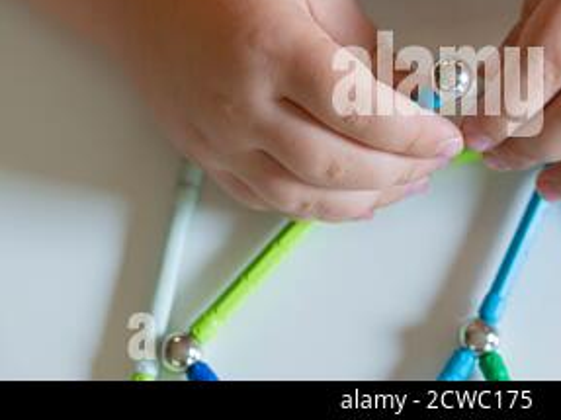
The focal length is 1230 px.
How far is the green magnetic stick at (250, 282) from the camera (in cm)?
47.1
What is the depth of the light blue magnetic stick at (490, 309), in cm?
46.8
